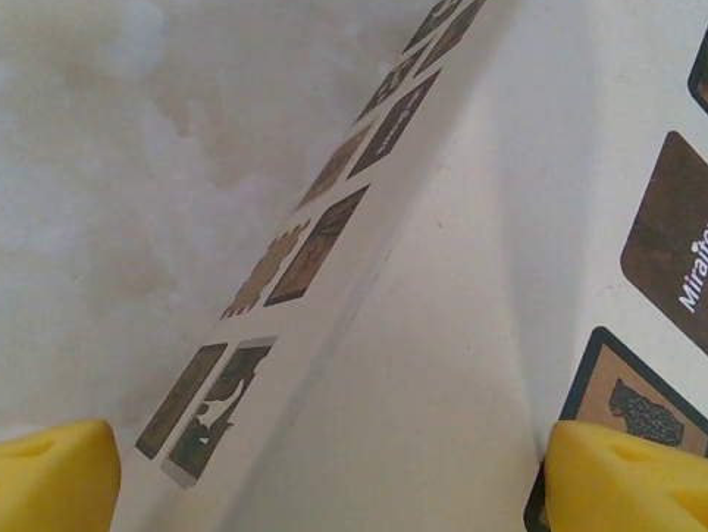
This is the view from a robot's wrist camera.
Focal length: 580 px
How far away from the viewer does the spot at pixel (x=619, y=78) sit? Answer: Its depth is about 11.9 centimetres.
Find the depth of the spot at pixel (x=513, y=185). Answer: The camera is 10.2 centimetres from the spot at pixel (x=513, y=185).
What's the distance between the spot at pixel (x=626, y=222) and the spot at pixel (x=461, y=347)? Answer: It's about 4.6 centimetres.
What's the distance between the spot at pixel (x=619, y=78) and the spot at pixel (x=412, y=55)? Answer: Somewhere around 7.3 centimetres.
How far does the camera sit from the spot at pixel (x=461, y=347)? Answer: It's roughly 9.2 centimetres from the lens.
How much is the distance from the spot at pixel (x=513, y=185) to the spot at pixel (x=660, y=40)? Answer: Straight line: 6.0 centimetres.
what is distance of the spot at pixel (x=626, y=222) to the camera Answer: Depth: 11.3 centimetres.
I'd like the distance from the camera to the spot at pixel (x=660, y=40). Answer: Somewhere near 12.8 centimetres.
